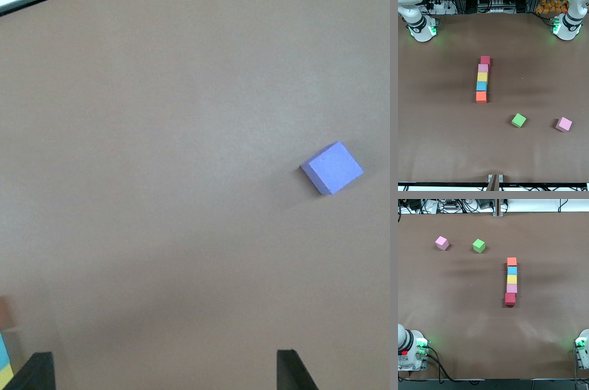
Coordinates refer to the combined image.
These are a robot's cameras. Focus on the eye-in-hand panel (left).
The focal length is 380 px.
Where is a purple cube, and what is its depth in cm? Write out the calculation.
Pixel: (333, 168)
Edge pixels: (320, 153), (344, 187)
Size in pixels = √((344 - 320)² + (187 - 153)²) = 42 px
Real size ≈ 6.5 cm
Depth = focal length × real size / size in pixels = 380 × 6.5 / 42 = 58.8 cm
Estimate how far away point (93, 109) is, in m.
0.649
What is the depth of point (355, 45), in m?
0.614
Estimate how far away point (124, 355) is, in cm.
68.7
